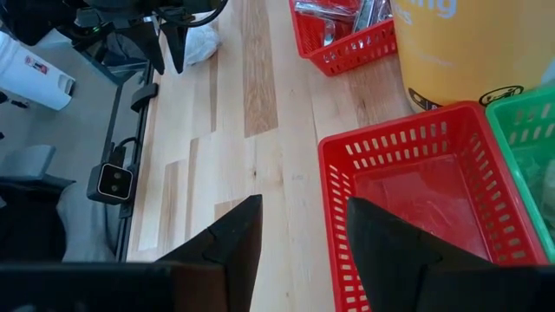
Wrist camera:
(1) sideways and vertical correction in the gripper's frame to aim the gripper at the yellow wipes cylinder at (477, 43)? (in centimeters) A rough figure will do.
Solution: 9 to the right, then 6 up
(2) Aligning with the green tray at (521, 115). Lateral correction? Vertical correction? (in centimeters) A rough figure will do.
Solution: 15 to the right, then 2 up
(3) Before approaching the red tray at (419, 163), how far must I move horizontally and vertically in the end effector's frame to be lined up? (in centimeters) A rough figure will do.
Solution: 11 to the right, then 3 down
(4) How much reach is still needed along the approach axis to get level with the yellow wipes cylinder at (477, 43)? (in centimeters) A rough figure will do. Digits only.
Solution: 6
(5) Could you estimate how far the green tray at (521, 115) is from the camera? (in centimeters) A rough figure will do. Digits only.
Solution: 18
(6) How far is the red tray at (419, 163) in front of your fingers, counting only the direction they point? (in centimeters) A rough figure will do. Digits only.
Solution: 13
